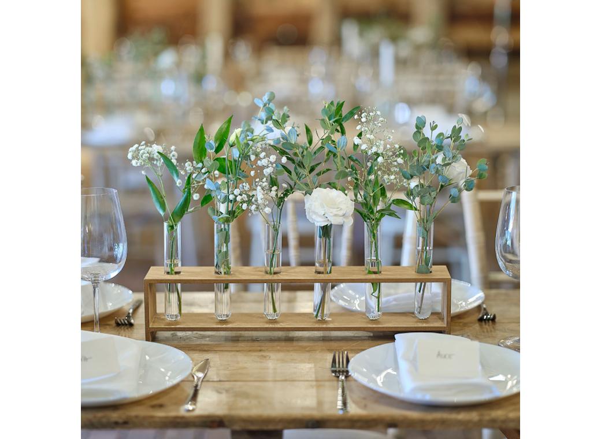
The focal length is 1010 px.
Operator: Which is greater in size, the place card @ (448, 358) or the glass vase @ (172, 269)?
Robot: the glass vase
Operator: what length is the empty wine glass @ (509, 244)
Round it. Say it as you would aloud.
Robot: twenty-five centimetres
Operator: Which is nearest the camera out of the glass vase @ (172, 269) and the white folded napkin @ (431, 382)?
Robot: the white folded napkin
